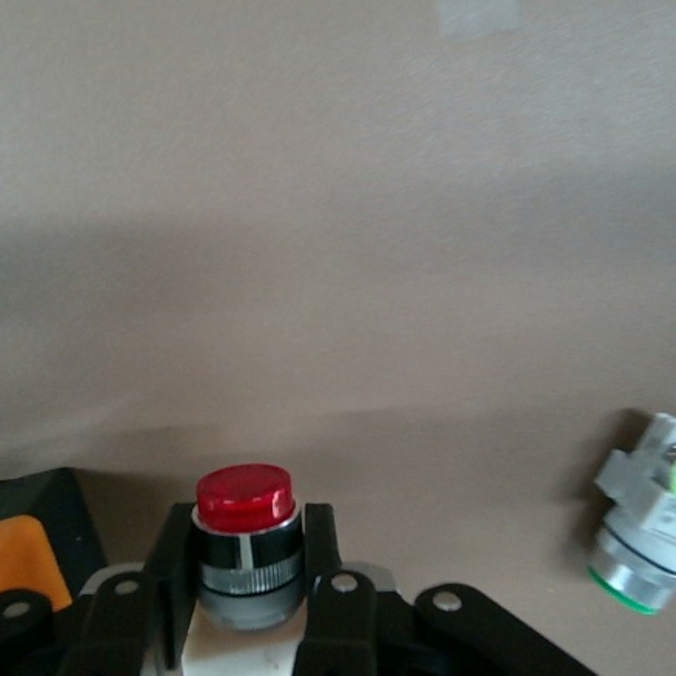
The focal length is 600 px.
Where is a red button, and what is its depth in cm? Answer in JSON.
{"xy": [242, 499], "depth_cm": 14.1}
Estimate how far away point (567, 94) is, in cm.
18.2
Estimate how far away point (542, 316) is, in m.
0.198
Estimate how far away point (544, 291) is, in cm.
19.6
